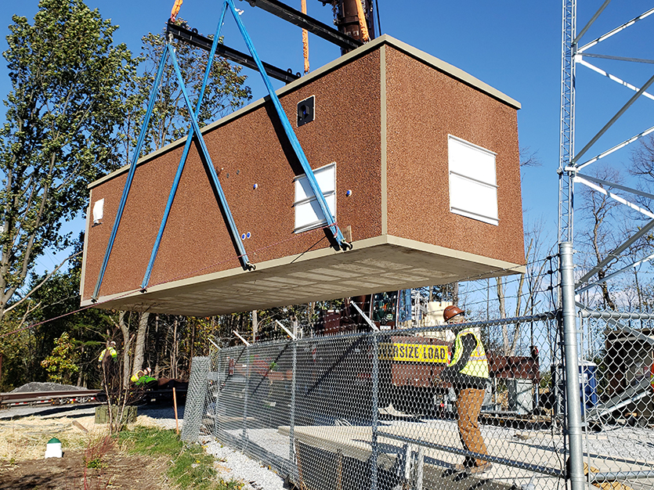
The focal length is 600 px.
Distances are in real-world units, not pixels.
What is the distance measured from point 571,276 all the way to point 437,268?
5195 millimetres

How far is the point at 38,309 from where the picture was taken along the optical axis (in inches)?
1239

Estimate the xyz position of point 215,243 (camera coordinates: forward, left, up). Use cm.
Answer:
(1014, 188, 2)

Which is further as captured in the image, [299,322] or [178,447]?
[299,322]

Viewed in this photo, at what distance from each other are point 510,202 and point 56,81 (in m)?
26.3

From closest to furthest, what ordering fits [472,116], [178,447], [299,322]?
1. [472,116]
2. [178,447]
3. [299,322]

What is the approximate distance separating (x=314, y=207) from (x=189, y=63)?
2402 cm

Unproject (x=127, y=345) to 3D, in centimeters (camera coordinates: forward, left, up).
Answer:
(2763, 920, -464)

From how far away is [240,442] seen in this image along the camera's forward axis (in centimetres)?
978

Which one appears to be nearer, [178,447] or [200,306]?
[178,447]

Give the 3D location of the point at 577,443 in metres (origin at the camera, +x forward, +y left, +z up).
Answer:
(3.51, -1.47, -1.16)

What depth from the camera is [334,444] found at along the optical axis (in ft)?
22.6

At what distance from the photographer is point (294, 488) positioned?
7434mm

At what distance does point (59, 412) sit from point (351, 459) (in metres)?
15.0

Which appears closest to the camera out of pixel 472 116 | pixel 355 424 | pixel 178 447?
pixel 355 424

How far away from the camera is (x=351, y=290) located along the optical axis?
1116 centimetres

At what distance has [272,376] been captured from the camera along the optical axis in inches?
370

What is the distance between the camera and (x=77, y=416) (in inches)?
690

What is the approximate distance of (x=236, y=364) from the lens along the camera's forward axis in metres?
10.6

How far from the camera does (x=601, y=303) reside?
27695 mm

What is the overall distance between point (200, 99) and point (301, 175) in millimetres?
3516

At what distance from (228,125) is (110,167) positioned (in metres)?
22.6

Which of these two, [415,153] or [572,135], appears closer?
[415,153]
